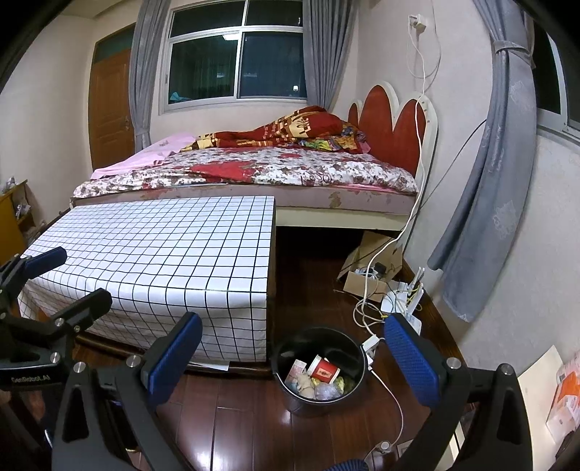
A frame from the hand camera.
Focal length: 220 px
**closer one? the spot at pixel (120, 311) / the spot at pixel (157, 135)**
spot at pixel (120, 311)

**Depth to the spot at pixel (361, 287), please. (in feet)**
3.3

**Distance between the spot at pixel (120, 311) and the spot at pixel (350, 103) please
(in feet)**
8.1

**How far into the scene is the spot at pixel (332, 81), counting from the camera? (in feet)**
5.7

